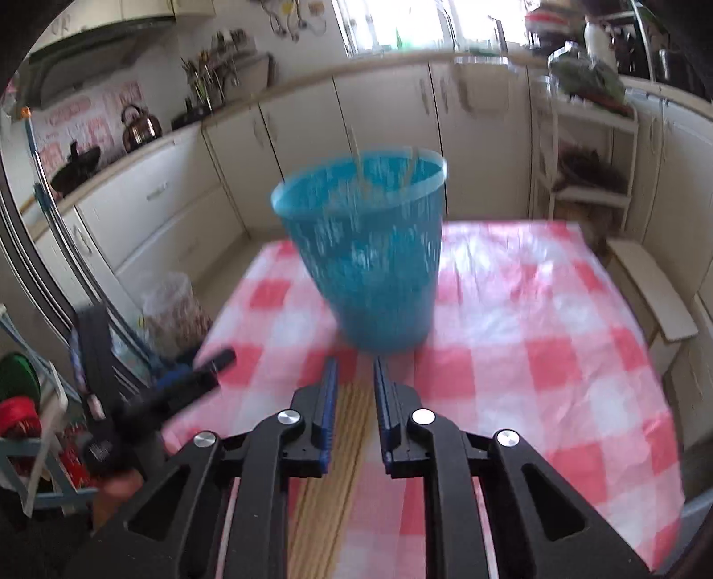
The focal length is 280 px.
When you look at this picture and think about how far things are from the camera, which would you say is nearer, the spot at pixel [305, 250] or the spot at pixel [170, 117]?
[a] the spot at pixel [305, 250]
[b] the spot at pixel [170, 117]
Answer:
[a]
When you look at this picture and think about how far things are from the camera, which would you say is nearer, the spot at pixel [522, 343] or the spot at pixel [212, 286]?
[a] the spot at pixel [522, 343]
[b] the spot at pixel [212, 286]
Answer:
[a]
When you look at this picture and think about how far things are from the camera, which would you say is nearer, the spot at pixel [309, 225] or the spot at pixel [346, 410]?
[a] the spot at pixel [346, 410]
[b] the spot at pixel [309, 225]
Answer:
[b]
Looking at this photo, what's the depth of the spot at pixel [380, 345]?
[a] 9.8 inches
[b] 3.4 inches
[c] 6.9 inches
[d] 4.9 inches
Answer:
[a]
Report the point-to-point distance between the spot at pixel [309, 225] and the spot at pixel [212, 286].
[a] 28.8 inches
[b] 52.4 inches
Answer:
[b]
